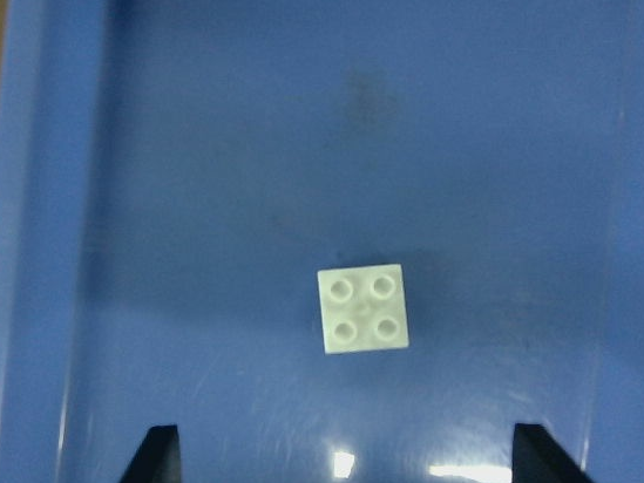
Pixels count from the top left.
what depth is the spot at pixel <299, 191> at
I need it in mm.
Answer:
roughly 226 millimetres
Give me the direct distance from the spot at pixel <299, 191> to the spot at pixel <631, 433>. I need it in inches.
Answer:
roughly 6.2 inches
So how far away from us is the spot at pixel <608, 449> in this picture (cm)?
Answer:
roughly 21.9 centimetres
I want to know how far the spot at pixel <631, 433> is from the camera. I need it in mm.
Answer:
roughly 210 millimetres
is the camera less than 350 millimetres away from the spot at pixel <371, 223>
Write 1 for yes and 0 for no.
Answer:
1
